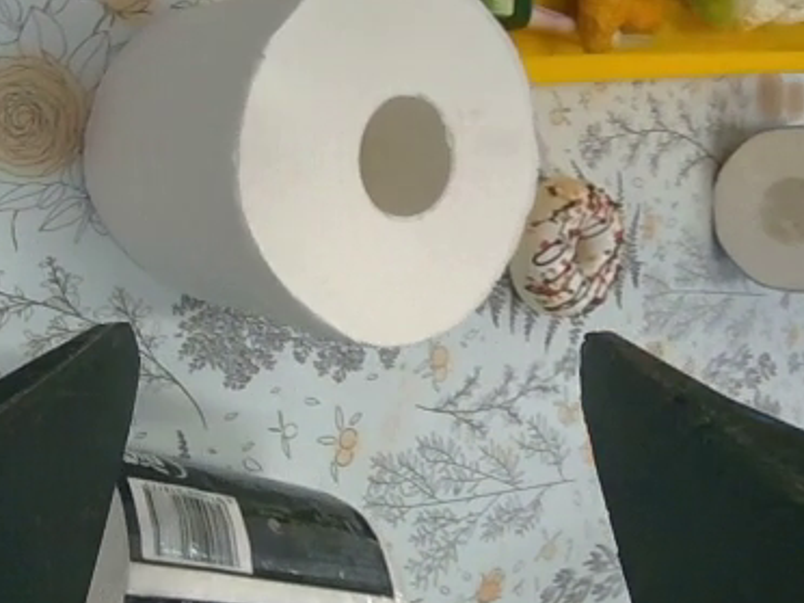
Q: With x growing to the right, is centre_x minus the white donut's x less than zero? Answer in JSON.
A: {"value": "yes"}
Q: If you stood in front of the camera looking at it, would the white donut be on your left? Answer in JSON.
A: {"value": "yes"}
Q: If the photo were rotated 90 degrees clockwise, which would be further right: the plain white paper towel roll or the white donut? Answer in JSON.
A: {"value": "the plain white paper towel roll"}
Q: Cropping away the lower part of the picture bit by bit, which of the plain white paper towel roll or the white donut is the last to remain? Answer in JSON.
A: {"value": "the plain white paper towel roll"}
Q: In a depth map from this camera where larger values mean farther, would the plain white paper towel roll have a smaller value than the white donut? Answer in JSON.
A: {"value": "yes"}
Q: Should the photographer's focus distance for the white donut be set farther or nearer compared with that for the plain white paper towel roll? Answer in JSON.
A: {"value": "farther"}
